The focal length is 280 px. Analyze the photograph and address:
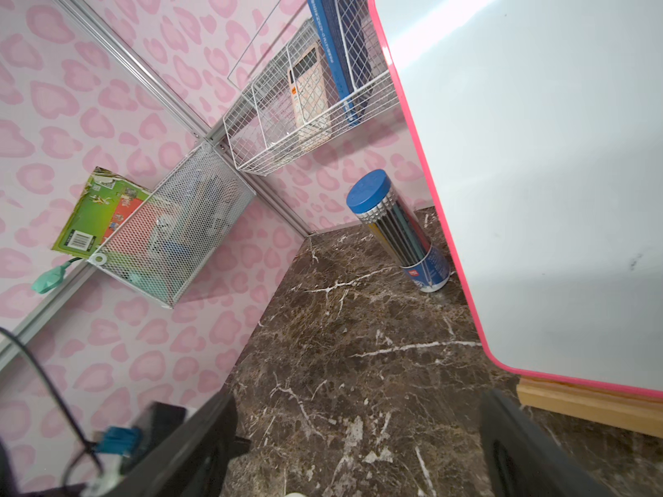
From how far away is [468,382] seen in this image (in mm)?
338

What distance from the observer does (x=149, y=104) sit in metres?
0.748

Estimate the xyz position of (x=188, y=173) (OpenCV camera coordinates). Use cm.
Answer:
(-34.0, -16.7, 69.7)

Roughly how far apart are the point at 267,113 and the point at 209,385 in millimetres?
672

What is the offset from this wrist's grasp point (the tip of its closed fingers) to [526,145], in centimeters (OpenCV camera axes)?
(12.6, -11.7, 8.6)

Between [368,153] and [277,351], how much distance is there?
18.85 inches

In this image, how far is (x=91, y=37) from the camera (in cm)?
68.3

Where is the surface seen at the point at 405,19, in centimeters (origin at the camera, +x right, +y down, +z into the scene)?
(5.4, -15.3, 19.6)

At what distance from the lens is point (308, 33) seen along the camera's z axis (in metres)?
0.443

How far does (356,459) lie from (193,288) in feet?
1.949

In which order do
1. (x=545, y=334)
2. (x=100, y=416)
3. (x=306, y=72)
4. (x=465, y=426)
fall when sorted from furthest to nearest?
1. (x=100, y=416)
2. (x=306, y=72)
3. (x=465, y=426)
4. (x=545, y=334)

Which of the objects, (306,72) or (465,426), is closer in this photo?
(465,426)

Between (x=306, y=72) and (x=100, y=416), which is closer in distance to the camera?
(x=306, y=72)

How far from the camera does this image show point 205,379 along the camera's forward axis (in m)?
0.780

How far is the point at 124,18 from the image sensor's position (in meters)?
0.648

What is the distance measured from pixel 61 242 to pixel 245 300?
418 mm

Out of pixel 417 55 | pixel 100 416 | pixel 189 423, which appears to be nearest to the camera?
pixel 189 423

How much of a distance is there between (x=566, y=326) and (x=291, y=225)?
83.6 cm

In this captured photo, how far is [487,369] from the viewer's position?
0.331 metres

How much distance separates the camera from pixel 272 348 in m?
0.690

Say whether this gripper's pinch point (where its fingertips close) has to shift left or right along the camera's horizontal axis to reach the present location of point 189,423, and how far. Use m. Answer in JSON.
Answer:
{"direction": "left", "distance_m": 0.047}

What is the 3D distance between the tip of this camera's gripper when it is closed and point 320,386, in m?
0.453

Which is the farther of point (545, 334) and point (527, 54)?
point (545, 334)

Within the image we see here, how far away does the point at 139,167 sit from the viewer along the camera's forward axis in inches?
28.66

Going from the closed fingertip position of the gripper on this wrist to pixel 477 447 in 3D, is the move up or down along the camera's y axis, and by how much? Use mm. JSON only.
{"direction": "down", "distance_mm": 154}

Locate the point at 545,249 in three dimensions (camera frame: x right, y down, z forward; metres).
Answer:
(0.164, 0.001, 0.199)

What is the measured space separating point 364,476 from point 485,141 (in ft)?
1.294
